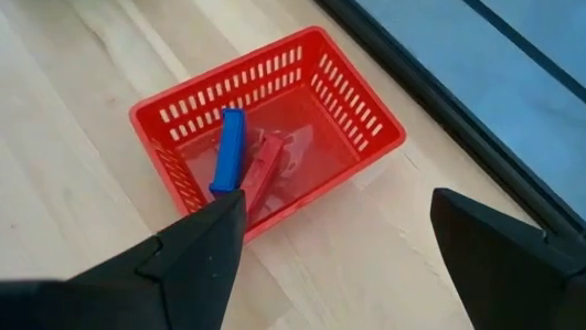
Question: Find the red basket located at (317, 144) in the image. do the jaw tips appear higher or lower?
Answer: lower

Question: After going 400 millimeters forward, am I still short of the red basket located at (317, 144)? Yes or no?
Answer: no

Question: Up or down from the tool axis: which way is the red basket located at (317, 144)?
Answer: down

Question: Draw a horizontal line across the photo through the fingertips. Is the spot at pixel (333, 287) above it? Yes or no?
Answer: no

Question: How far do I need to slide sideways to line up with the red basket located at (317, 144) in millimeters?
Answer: 5 millimeters left

